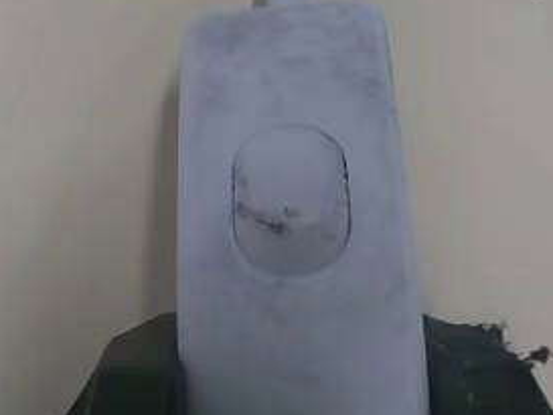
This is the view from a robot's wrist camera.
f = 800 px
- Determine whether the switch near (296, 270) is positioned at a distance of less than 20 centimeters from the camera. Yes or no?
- Yes.
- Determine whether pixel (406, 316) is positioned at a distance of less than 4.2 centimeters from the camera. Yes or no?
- No.
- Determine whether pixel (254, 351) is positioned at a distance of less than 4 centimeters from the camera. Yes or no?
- No.
